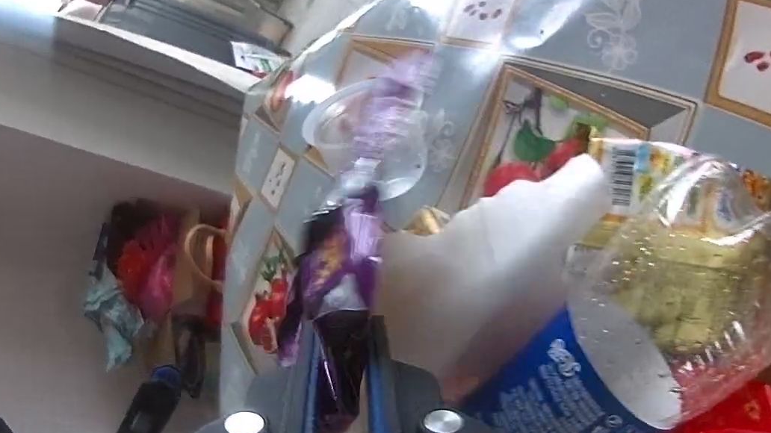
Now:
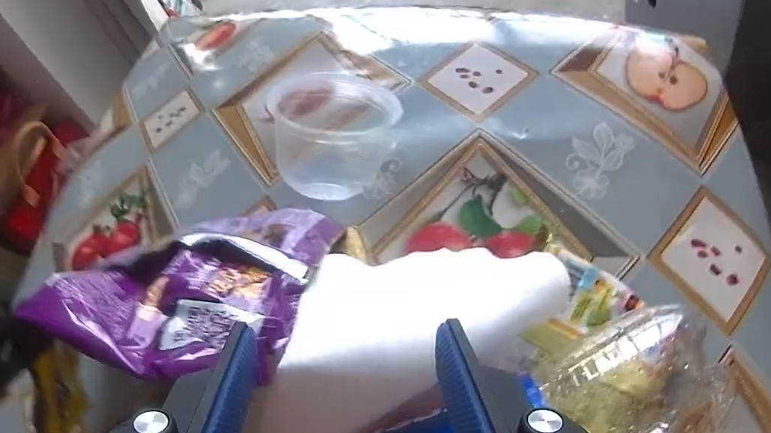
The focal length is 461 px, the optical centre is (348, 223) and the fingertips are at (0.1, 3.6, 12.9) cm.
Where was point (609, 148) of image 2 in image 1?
[622, 5]
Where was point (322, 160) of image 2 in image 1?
[388, 160]
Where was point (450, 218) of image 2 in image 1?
[508, 155]
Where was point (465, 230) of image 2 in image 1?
[524, 160]
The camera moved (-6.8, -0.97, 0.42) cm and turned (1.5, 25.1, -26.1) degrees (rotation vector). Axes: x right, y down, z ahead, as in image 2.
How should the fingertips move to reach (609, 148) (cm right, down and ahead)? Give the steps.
Same point in image 1: (622, 5)
Lens distortion: too large to triangulate
Depth ≈ 23.3 cm
Right of the camera ≈ 15.0 cm
Down from the camera ≈ -4.3 cm
Offset = (right, down, depth) − fingertips = (15.0, -4.3, 23.3) − (0.1, 3.6, 12.9) = (14.9, -7.9, 10.4) cm
Would closing now pinch that exact spot? no
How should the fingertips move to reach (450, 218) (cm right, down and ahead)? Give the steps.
Same point in image 1: (508, 155)
Lens distortion: small
With the camera's turn undone = (508, 155) rotated by (-1.5, -25.1, 26.1) degrees = (316, 199)
Parallax in x = 316 − 450 = -134 px
Pixels from centre = 316 − 348 = -32 px
Depth = (focal length × move right − pixels from centre × move ahead) ÷ parallax = (461 × (-6.8) − (-32) × 0.42) ÷ (-134) = (-3134.8 − (-13.44)) ÷ (-134) = -3121.36 ÷ (-134) = 23.3 cm
Right of the camera ≈ 5.3 cm
Down from the camera ≈ -0.3 cm
Offset = (right, down, depth) − fingertips = (5.3, -0.3, 23.3) − (0.1, 3.6, 12.9) = (5.2, -3.9, 10.4) cm
Would closing now pinch that exact spot? no
